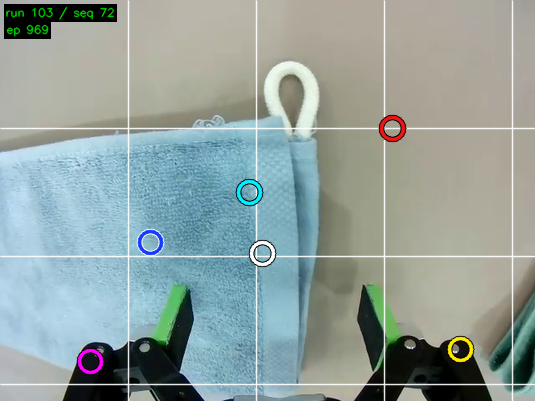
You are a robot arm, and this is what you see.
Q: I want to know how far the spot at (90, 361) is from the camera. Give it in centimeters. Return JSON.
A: {"result_cm": 7.5}
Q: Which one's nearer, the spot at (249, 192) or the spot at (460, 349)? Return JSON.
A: {"result": "spot at (460, 349)"}
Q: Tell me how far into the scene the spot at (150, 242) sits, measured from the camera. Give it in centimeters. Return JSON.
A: {"result_cm": 14.3}
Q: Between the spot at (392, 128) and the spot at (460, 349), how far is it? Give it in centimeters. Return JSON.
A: {"result_cm": 9.2}
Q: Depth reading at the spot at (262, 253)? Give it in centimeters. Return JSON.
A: {"result_cm": 13.9}
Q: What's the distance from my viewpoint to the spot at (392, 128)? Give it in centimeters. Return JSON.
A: {"result_cm": 12.1}
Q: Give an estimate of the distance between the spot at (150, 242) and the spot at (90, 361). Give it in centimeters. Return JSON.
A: {"result_cm": 7.5}
